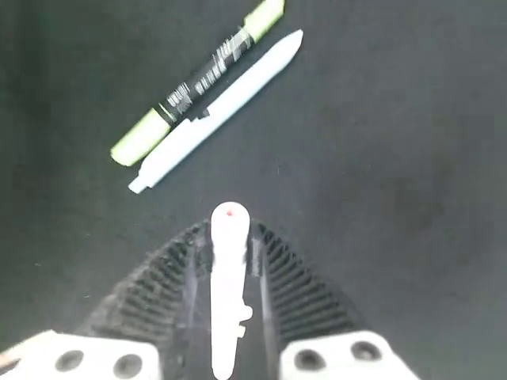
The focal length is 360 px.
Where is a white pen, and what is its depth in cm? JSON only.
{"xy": [191, 134], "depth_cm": 22.7}
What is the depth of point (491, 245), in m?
0.282
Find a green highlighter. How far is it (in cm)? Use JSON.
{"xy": [152, 128], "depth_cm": 22.3}
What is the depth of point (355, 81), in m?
0.241
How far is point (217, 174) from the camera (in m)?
0.245
